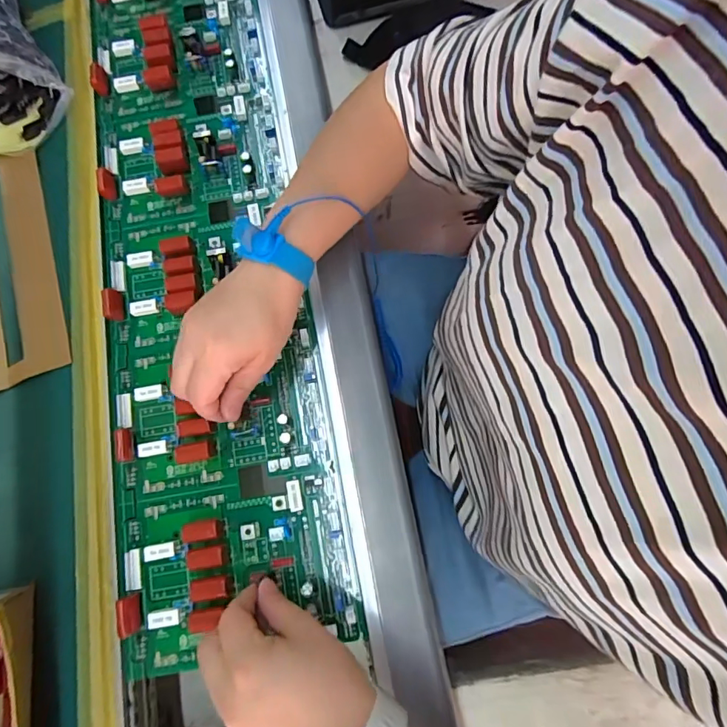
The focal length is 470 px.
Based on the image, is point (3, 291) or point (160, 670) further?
point (3, 291)

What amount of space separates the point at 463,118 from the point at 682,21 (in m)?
0.140

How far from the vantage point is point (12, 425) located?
0.386 meters

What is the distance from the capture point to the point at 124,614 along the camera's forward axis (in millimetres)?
340

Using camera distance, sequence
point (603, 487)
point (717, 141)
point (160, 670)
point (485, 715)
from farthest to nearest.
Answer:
point (485, 715)
point (160, 670)
point (603, 487)
point (717, 141)

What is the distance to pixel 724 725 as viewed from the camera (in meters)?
0.219

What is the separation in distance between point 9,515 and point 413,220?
0.759 metres

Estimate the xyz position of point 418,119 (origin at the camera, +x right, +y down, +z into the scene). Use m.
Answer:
(0.040, -0.181, 0.343)

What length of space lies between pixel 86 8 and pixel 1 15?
0.086 meters

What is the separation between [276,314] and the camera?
32.1cm

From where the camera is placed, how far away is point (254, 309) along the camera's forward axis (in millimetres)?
306

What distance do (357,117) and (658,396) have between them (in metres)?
0.286

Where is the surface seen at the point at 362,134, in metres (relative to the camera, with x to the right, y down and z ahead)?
(-0.002, -0.178, 0.357)

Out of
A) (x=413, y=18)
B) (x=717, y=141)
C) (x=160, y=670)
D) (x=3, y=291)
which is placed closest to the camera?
(x=717, y=141)

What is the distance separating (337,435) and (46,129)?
0.388 m

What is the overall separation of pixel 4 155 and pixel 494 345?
461 mm

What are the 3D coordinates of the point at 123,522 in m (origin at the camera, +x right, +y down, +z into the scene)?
(-0.189, 0.123, 0.367)

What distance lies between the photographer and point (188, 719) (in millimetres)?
439

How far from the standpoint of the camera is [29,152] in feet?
1.319

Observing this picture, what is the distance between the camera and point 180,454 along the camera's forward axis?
35.8 cm

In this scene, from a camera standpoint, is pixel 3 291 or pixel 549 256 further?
pixel 3 291

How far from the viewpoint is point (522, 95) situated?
27.2cm

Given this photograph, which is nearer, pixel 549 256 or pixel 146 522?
pixel 549 256
